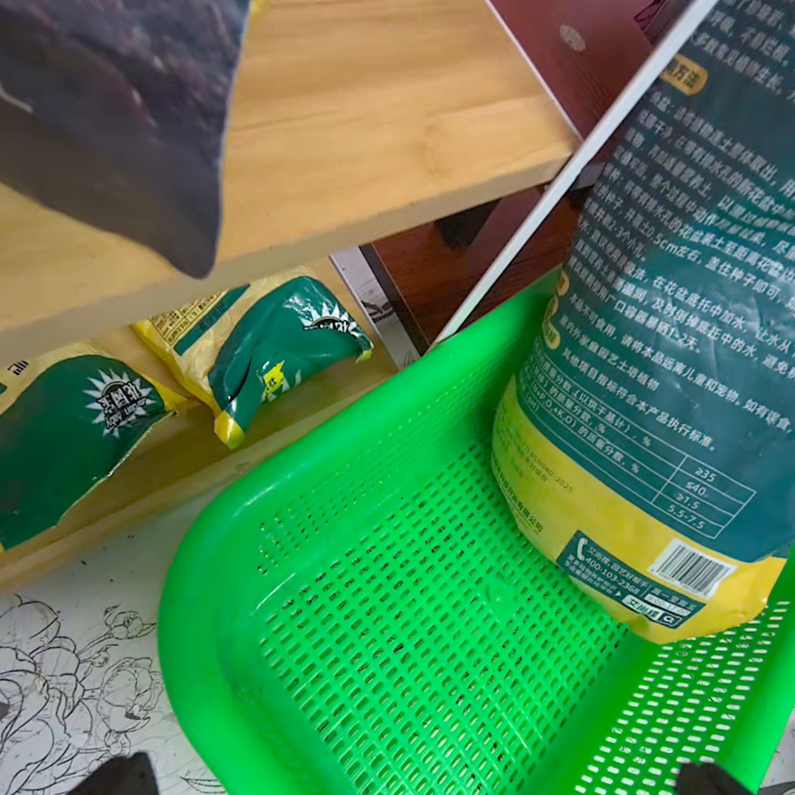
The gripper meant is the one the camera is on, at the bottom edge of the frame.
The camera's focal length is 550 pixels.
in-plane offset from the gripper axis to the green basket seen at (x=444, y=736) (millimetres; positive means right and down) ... [16, 183]
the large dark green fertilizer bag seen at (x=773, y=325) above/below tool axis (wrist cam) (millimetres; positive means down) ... -39
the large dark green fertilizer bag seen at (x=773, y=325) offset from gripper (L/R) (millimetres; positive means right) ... 145
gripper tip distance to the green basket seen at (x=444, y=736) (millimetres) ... 245
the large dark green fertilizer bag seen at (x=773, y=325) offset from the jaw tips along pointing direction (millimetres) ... 164
